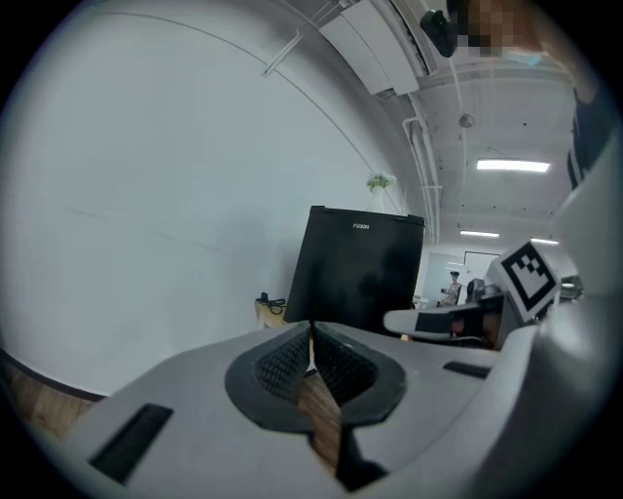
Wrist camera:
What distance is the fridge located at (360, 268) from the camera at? 45.8 cm
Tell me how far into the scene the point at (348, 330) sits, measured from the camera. 9.1 cm
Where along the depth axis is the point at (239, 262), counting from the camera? 65.5 cm
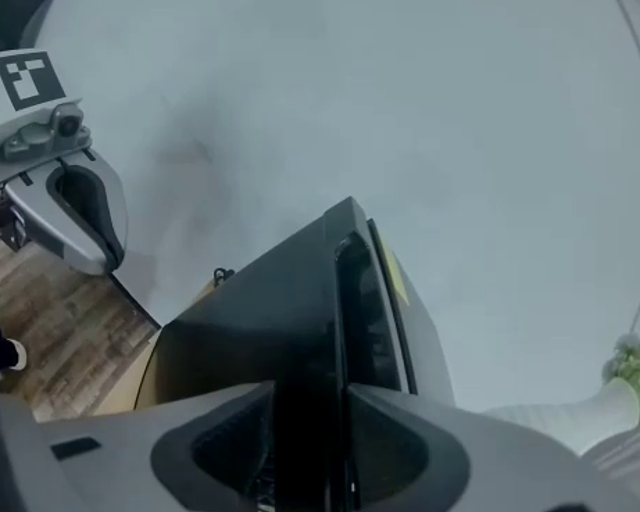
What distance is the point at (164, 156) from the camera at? 47.7 cm
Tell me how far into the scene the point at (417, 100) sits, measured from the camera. 34.0 cm
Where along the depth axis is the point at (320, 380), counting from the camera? 9.5 cm
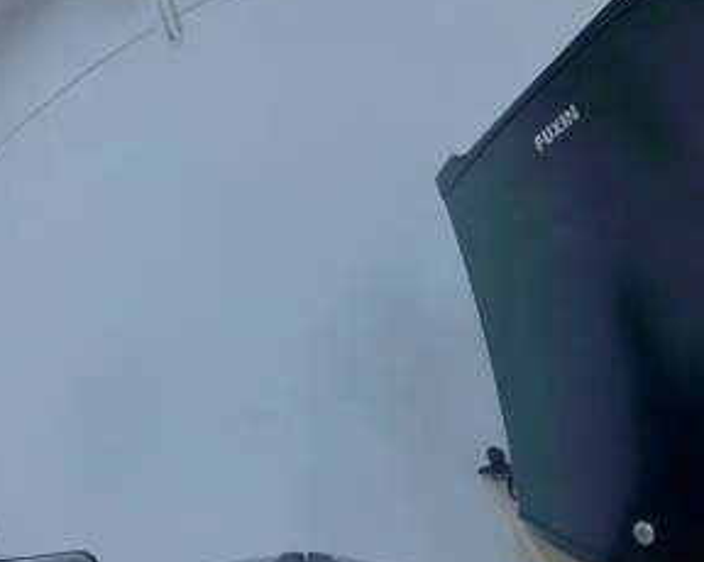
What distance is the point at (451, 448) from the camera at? 67.6 cm
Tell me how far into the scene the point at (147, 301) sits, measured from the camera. 81.4 cm
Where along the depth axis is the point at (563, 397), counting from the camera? 34.2 cm
